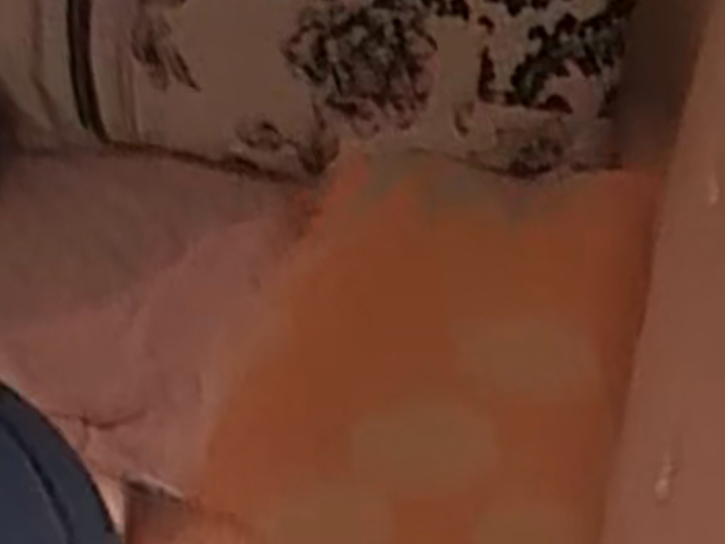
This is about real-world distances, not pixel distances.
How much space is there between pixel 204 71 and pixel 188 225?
13.9cm

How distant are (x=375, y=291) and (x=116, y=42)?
367 millimetres

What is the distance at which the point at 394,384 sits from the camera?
1.12m

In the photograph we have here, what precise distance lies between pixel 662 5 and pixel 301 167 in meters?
0.34

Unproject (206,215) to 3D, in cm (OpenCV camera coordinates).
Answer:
(-13.9, -5.1, 137.3)

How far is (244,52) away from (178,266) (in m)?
0.19

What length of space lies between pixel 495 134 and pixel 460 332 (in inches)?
10.11

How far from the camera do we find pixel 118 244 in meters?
1.38

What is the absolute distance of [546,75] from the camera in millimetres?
1257

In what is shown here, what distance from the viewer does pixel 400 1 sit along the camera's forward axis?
1281 millimetres

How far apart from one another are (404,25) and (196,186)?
0.808 ft

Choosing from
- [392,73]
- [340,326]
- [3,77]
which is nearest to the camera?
[340,326]

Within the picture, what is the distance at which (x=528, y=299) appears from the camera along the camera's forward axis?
1.10 meters

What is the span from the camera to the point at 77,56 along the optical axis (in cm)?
138.5

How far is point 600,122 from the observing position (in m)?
1.26

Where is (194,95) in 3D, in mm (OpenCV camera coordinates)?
(-146, -153, 1335)

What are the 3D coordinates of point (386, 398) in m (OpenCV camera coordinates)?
(0.018, 0.093, 1.128)

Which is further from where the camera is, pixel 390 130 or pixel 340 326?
pixel 390 130

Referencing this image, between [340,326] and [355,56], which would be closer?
[340,326]

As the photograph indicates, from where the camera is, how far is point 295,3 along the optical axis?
4.189ft

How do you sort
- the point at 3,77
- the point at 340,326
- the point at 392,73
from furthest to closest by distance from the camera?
1. the point at 3,77
2. the point at 392,73
3. the point at 340,326

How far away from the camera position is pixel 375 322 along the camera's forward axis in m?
1.15
